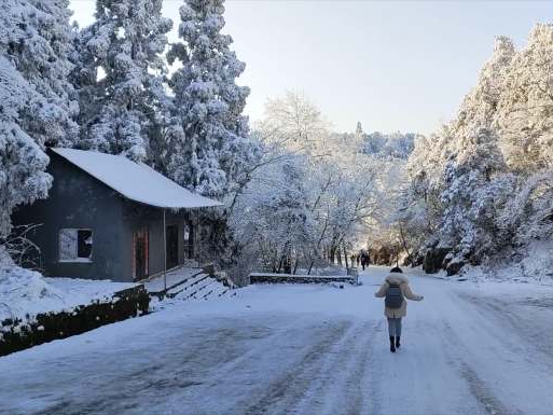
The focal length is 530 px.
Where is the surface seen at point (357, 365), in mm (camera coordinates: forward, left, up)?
(8156, -1245, -2438)

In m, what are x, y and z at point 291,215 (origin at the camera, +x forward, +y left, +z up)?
(28.24, -0.81, -0.40)

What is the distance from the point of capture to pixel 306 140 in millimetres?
37191

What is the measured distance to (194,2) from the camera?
29.5 metres

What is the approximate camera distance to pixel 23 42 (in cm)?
1666

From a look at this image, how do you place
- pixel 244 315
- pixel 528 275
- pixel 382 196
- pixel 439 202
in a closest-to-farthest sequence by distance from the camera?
1. pixel 244 315
2. pixel 528 275
3. pixel 382 196
4. pixel 439 202

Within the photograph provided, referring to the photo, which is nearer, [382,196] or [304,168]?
[304,168]

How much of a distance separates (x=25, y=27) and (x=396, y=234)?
52.8m

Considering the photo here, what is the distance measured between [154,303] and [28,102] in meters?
7.22

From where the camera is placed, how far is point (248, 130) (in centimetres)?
3110

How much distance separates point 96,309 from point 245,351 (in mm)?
4892

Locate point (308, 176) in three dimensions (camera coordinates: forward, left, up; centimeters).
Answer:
(3300, -202, 193)

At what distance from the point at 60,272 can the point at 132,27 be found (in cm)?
1385

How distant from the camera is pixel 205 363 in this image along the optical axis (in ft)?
28.2

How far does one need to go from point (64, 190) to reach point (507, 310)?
15282 mm

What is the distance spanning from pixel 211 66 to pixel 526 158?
19.4 meters

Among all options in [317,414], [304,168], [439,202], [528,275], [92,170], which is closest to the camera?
[317,414]

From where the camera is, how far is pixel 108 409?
6300mm

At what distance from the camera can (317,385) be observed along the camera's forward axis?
706cm

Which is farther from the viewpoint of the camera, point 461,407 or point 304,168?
point 304,168

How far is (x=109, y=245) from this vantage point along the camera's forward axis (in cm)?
1940

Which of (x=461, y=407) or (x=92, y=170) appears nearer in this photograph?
(x=461, y=407)

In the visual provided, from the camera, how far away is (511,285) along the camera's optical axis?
2252 cm
